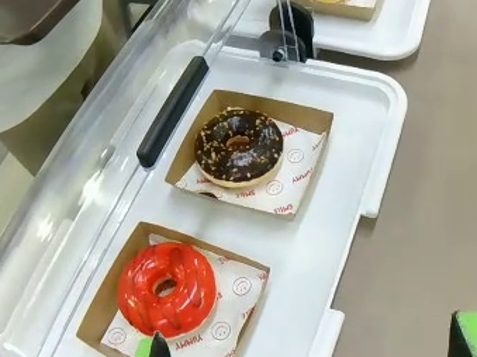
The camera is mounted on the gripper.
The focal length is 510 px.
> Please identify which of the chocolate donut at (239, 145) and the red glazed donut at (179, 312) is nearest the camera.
the red glazed donut
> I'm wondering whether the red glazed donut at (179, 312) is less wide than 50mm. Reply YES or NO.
NO
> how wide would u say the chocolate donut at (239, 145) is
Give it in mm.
~91mm
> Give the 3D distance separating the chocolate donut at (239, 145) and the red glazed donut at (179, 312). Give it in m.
~0.186m
